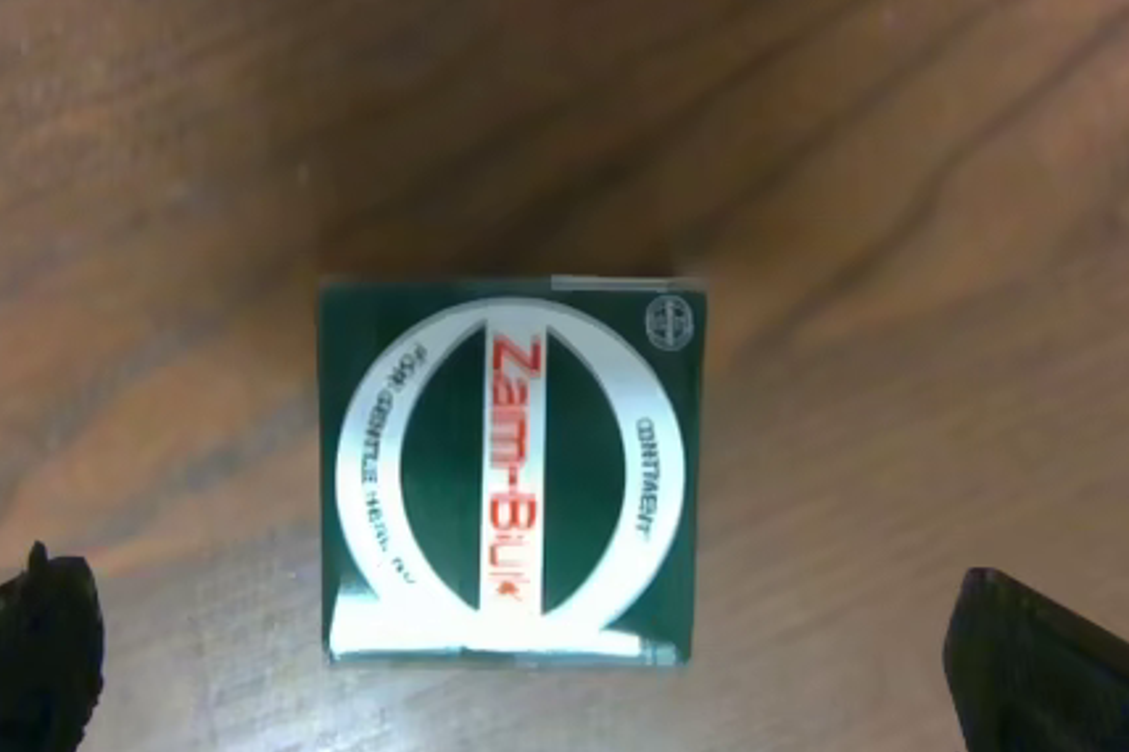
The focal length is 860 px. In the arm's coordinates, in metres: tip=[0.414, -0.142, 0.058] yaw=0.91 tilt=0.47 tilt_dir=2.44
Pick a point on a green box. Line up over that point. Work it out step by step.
Green box: pixel (510, 470)
Going straight down, the gripper lands at: (516, 549)
Offset right in the picture ~ -0.001 m
Offset up in the picture ~ 0.013 m
Picture right, in the arm's axes = (cos(yaw), sin(yaw)) = (cos(0.91), sin(0.91)) = (0.614, 0.790)
Picture up, in the arm's axes = (-sin(yaw), cos(yaw)) = (-0.790, 0.614)
Move = offset right * picture right + offset up * picture up = -0.001 * (0.614, 0.790) + 0.013 * (-0.790, 0.614) = (-0.011, 0.007) m
Goal = tip + move = (0.414, -0.142) + (-0.011, 0.007) = (0.403, -0.135) m
Distance to move = sqrt((-0.011)**2 + 0.007**2) = 0.013 m
Lined up already (within 0.02 m)? 0.013 < 0.02, so yes
